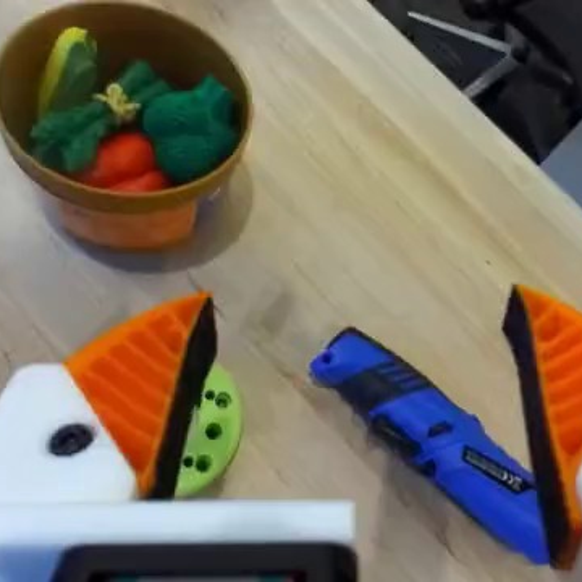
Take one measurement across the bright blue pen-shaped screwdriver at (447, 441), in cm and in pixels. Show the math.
Physical size ~ 4.9 cm
Edge pixels: (422, 472), (471, 415)
Size in pixels = sqrt((471 - 422)**2 + (472 - 415)**2) = 75 px
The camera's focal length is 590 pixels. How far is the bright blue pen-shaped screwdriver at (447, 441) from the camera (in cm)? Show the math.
Distance from the camera = focal length * physical size / size in pixels = 590 * 4.9 / 75 = 38.5 cm
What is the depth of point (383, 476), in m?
0.39
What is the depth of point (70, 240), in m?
0.39
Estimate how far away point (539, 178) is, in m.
0.54
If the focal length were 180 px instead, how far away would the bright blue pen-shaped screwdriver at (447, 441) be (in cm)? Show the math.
Distance from the camera = focal length * physical size / size in pixels = 180 * 4.9 / 75 = 11.8 cm
